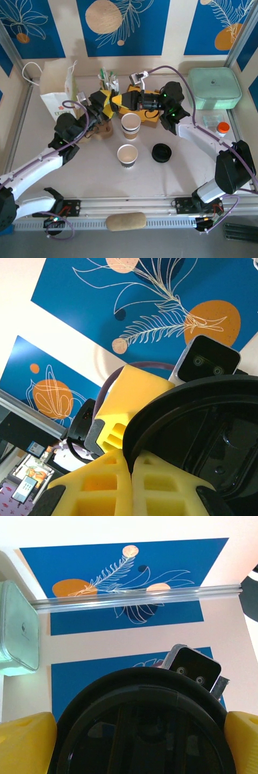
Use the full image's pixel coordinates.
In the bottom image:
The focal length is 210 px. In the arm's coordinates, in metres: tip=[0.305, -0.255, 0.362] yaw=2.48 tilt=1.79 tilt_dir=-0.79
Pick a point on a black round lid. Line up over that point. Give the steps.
Black round lid: pixel (141, 726)
Going straight down, the gripper lands at: (103, 730)
Offset right in the picture ≈ 0.006 m
Offset up in the picture ≈ -0.006 m
Picture right, in the arm's axes = (cos(yaw), sin(yaw)) = (cos(2.48), sin(2.48)) = (-0.789, 0.614)
Picture up, in the arm's axes = (-sin(yaw), cos(yaw)) = (-0.614, -0.789)
Move = offset right × picture right + offset up × picture up = 0.006 × (-0.789, 0.614) + (-0.006) × (-0.614, -0.789) = (-0.001, 0.008) m
Goal = tip + move = (0.305, -0.255) + (-0.001, 0.008) = (0.304, -0.247) m
Length of the move = √((-0.001)² + 0.008²) = 0.008 m
Lined up to begin with (within 0.02 m)? 0.008 < 0.02, so yes
